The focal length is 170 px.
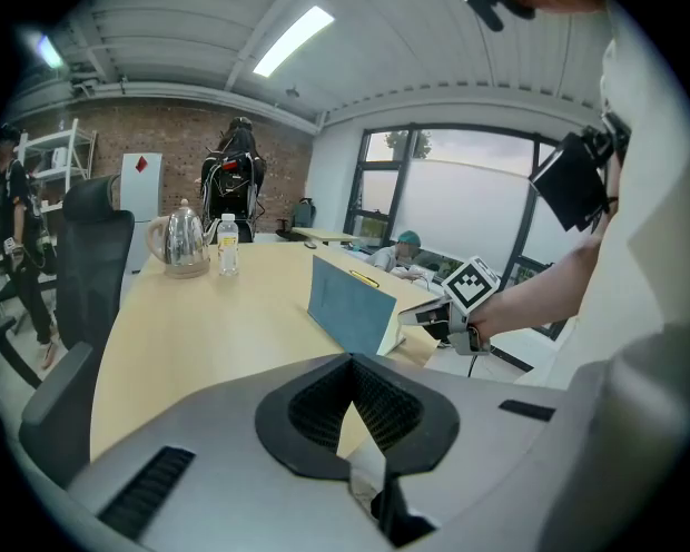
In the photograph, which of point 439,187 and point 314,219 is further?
point 314,219

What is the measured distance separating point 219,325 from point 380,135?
11.131ft

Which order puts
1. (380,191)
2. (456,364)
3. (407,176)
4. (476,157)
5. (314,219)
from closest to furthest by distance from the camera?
(456,364)
(476,157)
(407,176)
(380,191)
(314,219)

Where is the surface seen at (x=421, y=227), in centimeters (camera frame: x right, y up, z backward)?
(104.6, 66.8, -213.8)

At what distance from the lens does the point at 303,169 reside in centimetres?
313.6

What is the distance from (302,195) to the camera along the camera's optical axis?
335.3 cm

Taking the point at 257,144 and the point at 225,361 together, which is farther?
the point at 257,144

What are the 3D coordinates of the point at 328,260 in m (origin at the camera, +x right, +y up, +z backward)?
(-0.080, 0.075, -0.831)

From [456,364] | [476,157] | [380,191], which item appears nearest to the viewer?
[456,364]

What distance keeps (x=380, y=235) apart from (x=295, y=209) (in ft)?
5.68

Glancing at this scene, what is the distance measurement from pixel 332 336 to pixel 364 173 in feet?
10.26

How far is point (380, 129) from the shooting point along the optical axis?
7.557ft

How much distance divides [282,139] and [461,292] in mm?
3781

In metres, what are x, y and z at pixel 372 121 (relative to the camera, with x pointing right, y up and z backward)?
(0.449, 2.613, -2.223)

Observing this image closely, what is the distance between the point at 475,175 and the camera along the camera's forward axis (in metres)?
1.53

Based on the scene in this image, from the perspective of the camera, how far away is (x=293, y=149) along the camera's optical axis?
2.81 meters

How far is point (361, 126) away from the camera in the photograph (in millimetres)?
2420

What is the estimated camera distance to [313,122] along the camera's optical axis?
2657 millimetres

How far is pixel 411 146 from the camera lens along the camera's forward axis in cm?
200.5

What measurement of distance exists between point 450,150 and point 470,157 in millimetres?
288

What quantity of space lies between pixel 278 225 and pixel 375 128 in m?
2.60

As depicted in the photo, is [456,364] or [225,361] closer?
[225,361]

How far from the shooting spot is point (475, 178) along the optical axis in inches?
60.54
